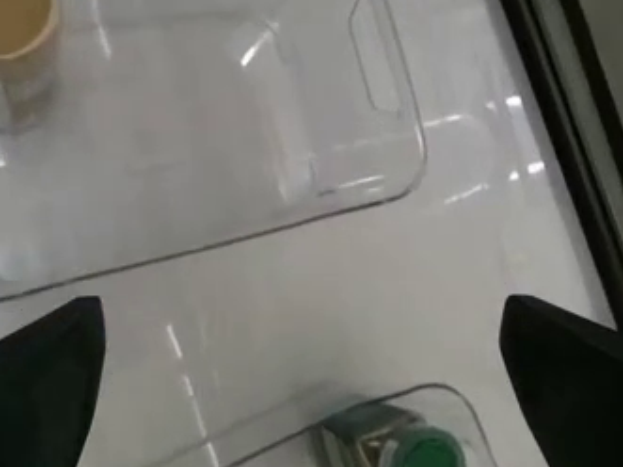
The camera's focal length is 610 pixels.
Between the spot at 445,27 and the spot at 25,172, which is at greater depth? The spot at 445,27 lies farther out.
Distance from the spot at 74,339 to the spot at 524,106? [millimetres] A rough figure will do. It's about 493 mm.
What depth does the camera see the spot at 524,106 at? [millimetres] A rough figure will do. I'd say 517 mm.
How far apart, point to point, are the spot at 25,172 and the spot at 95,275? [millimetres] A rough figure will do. roughly 75 mm
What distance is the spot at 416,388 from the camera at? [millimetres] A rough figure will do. 446 mm.
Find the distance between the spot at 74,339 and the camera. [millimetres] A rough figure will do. About 87 mm.
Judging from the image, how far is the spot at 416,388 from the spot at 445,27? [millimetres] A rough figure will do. ~280 mm
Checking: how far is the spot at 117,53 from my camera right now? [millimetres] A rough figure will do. That's 383 mm.
